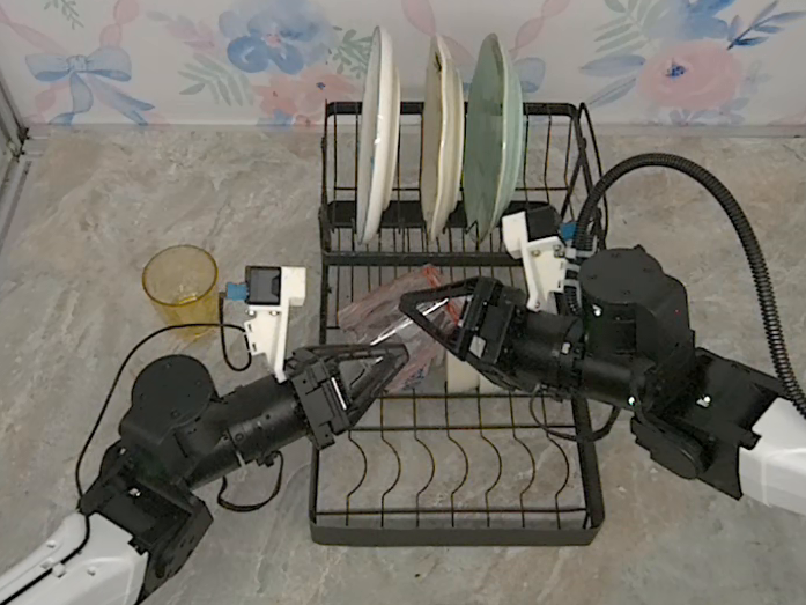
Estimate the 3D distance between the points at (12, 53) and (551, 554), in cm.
91.3
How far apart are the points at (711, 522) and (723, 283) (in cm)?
31.1
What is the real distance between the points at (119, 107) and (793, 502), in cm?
99.5
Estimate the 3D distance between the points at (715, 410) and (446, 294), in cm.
21.5
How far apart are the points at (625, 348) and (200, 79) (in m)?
0.788
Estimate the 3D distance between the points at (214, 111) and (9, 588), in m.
0.810
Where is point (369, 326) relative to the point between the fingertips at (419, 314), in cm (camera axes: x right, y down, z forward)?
-4.3, 1.1, 0.0
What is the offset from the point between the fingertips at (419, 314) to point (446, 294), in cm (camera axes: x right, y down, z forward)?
1.9, -2.2, -5.7
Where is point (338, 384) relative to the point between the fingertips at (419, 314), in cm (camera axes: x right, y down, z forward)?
-6.7, 5.0, -6.1
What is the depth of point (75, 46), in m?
1.151
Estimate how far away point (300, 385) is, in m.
0.647
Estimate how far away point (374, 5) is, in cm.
110.8
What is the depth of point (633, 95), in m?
1.232
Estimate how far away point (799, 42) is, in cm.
115.8
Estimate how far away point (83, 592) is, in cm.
54.0
